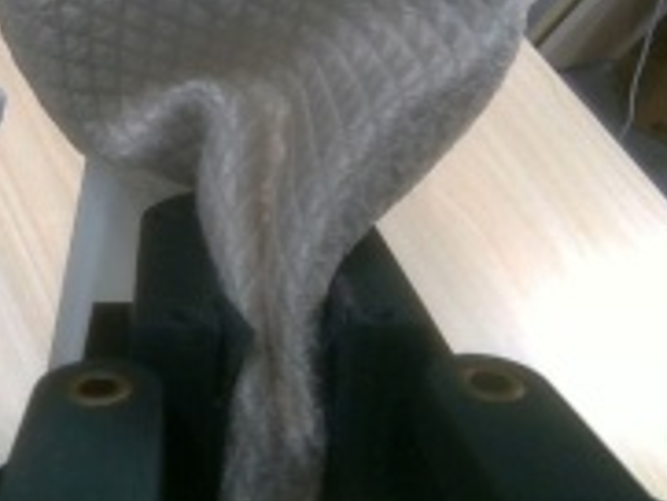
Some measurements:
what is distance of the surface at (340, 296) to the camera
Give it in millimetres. 81 millimetres.
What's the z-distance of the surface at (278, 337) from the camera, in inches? 3.2 inches.
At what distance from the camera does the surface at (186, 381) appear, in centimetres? 7.4 centimetres.
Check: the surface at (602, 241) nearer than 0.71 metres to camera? Yes.
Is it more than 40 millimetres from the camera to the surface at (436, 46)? Yes.
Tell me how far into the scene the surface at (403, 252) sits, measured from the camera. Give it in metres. 0.379 metres.
